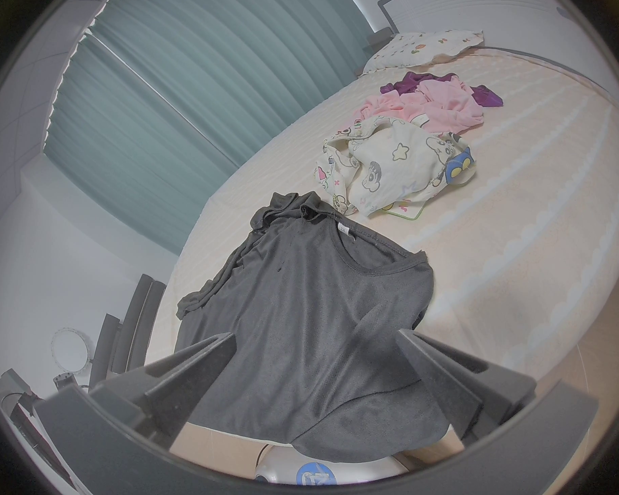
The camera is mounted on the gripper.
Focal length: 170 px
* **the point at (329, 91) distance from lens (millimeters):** 1154
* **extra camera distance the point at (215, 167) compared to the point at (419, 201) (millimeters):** 1295
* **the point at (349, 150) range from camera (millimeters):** 242
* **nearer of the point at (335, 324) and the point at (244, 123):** point at (335, 324)
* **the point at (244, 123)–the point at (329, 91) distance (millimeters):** 773
